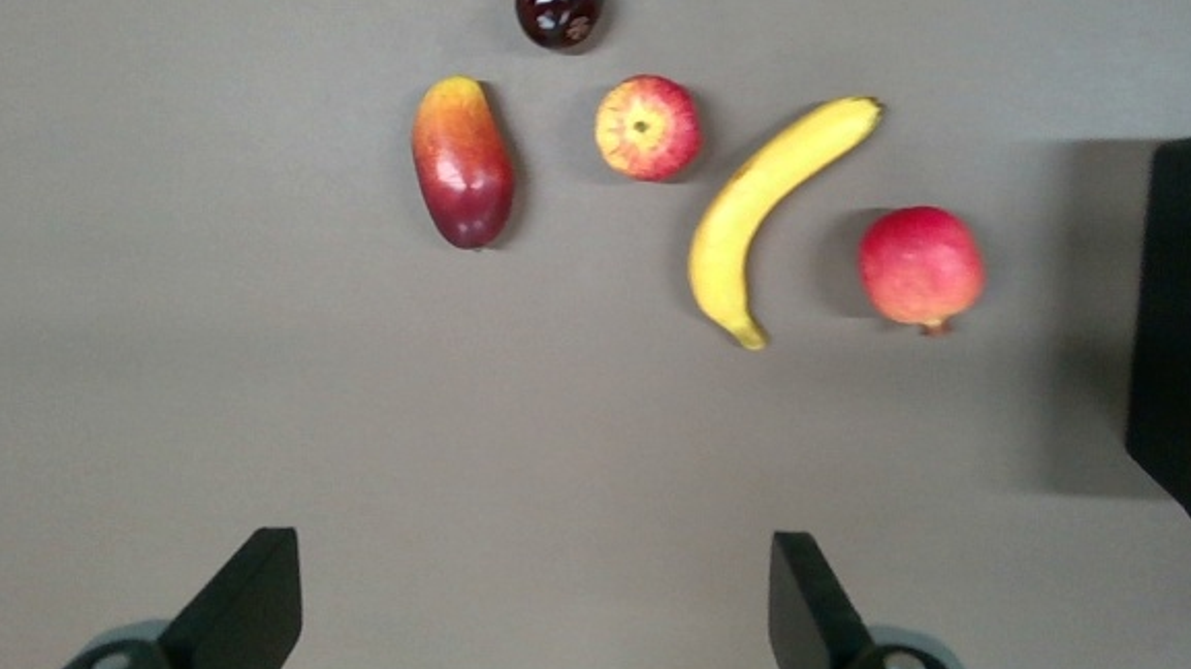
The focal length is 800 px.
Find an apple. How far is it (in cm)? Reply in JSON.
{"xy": [649, 129], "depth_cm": 52.2}
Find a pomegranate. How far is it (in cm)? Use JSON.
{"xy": [919, 257], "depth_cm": 49.9}
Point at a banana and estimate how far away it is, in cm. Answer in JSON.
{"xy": [837, 126], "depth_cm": 52.9}
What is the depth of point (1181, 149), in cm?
50.2
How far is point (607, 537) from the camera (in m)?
0.633
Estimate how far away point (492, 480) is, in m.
0.641
